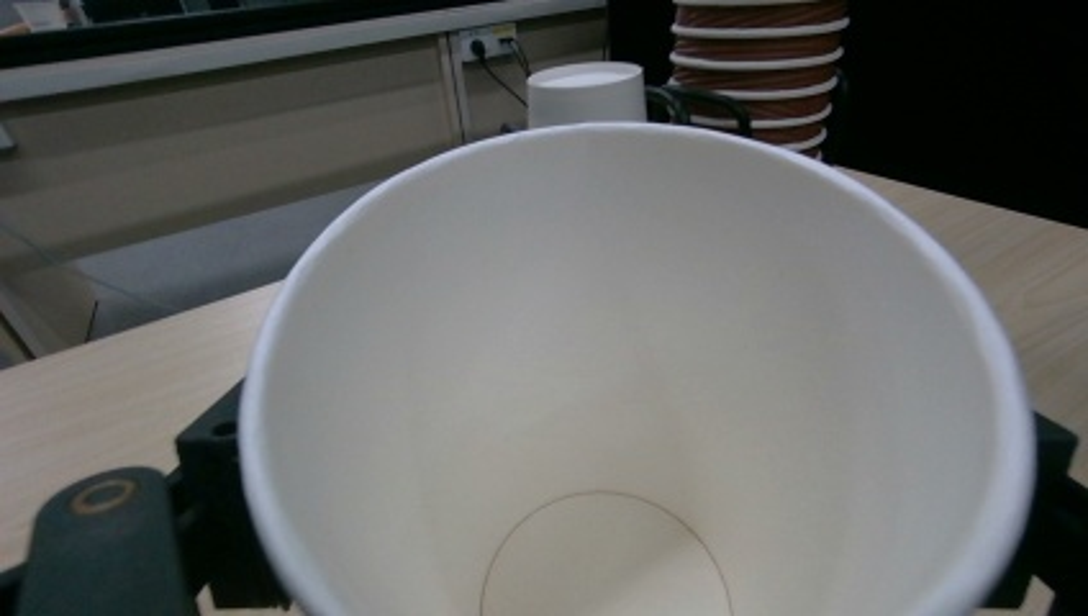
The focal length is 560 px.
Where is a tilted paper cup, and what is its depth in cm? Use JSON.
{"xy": [642, 386], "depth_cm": 12.2}
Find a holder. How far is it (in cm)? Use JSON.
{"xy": [699, 103], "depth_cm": 28.9}
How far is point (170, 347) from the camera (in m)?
0.366
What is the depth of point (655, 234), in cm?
10.3
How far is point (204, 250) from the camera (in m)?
1.852
